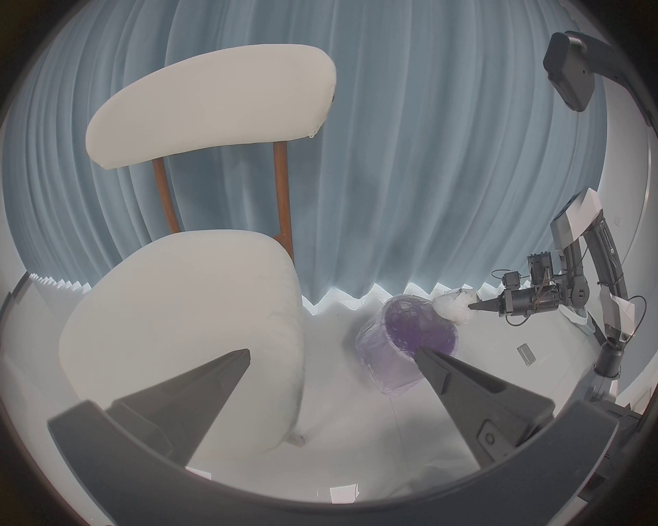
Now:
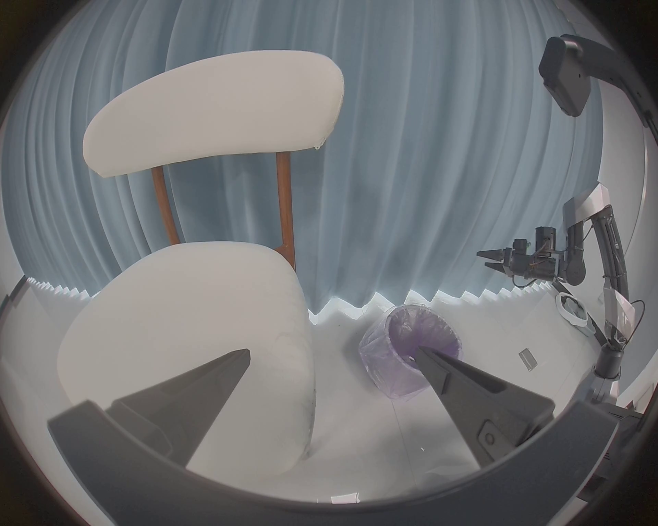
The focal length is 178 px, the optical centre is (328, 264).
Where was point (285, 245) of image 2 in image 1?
[283, 234]
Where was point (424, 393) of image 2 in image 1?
[419, 385]
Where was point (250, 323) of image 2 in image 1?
[242, 305]
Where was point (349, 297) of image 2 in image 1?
[348, 288]
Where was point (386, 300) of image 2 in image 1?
[384, 291]
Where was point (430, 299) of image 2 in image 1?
[429, 291]
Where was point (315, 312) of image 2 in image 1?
[313, 303]
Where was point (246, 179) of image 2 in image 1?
[245, 169]
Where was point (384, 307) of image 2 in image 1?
[382, 299]
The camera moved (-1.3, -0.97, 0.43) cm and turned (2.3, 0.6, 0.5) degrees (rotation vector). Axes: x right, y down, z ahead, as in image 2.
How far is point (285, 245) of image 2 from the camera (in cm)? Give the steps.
Same point in image 1: (283, 234)
Lens distortion: small
Without the rotation = (283, 234) rotated by (-2.3, -0.6, -0.5) degrees = (281, 242)
Disparity in x = 281 − 285 = -4 px, too small to triangulate
Estimated depth ≈ 44.7 cm
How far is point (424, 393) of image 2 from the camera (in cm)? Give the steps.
Same point in image 1: (419, 385)
Lens distortion: too large to triangulate
Estimated depth ≈ 50.6 cm
